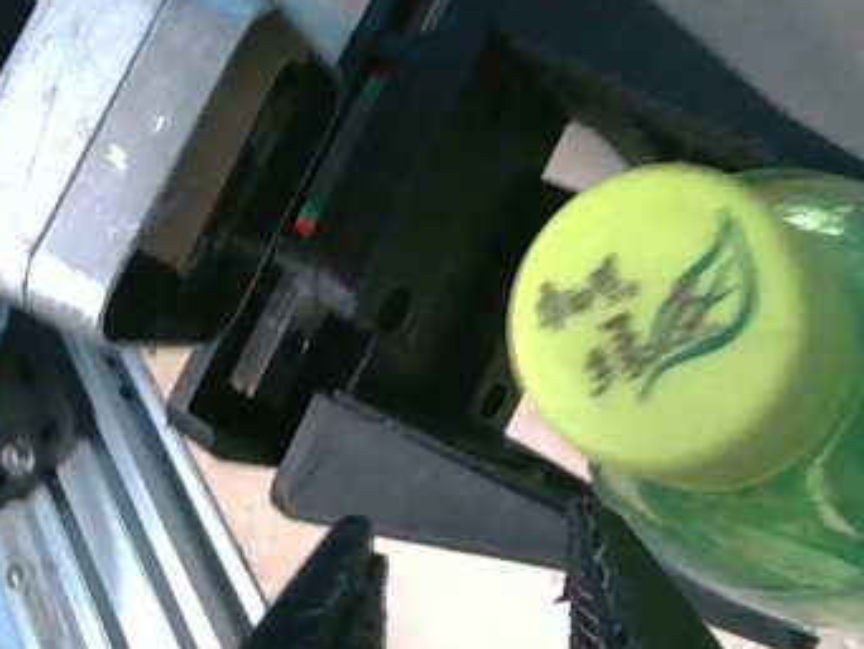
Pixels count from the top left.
Name the smaller of the two real objects: the green bottle or the cap near (680, 332).
Answer:
The cap.
State which way the green bottle must move sideways for it to be horizontally centred in the photo.
Answer:
Left.
Measured from the camera's view, what's the offset of the green bottle near (804, 377) from the cap near (680, 332) in left/right, up/down and forward/back?
Answer:
1.0 cm right, 0.4 cm down and 0.4 cm back.
